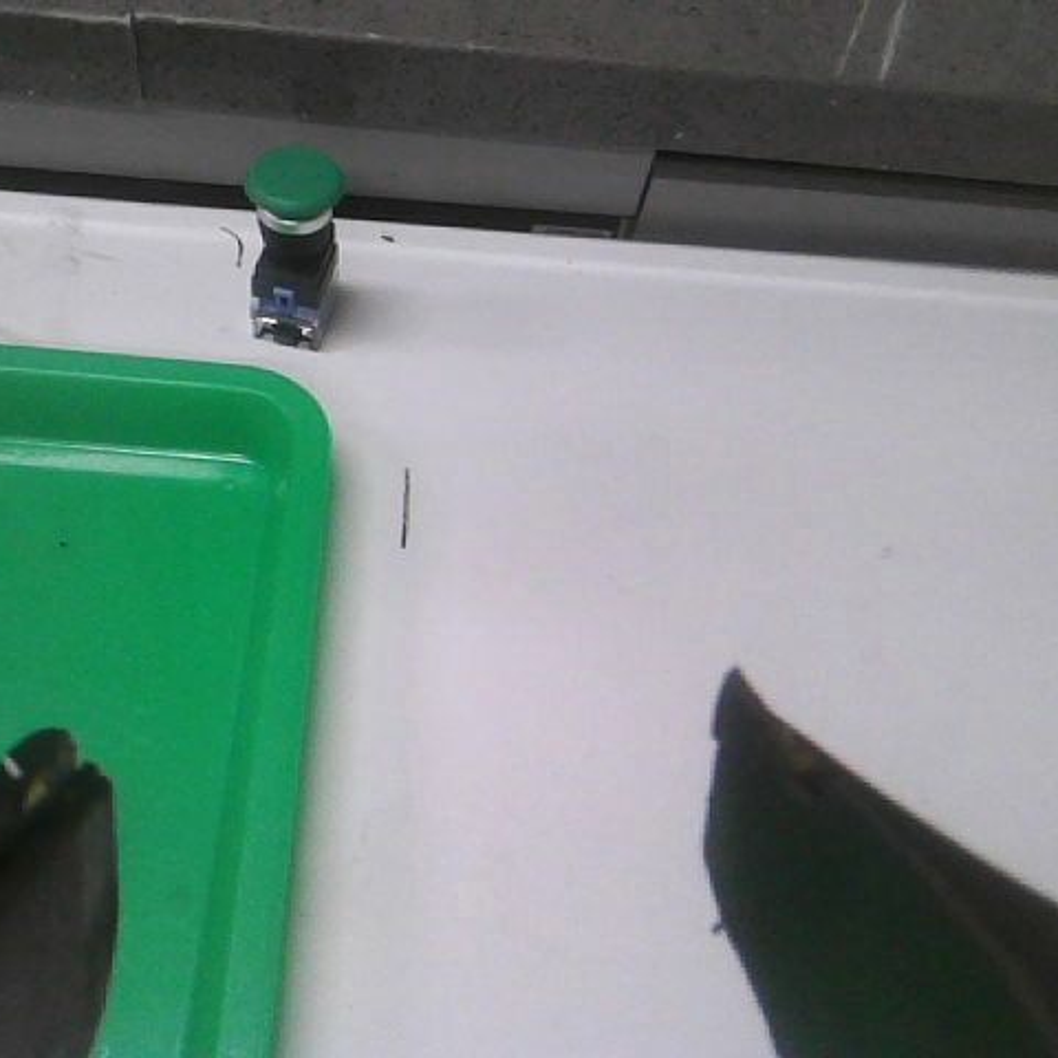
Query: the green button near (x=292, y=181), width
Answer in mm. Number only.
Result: 37
